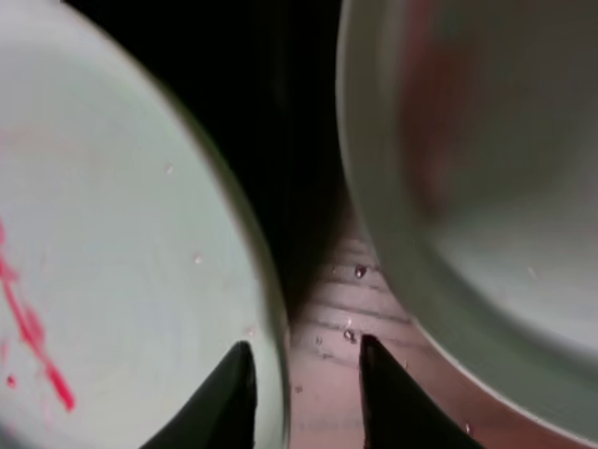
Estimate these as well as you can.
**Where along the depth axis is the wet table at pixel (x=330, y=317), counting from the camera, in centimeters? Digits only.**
13.0

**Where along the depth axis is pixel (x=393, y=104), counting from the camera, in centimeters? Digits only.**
10.5

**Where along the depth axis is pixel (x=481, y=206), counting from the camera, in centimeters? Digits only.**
10.8

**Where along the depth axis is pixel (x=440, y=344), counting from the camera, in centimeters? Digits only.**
11.8

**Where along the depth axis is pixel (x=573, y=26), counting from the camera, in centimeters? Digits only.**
9.0

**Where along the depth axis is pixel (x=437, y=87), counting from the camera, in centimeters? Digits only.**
10.1

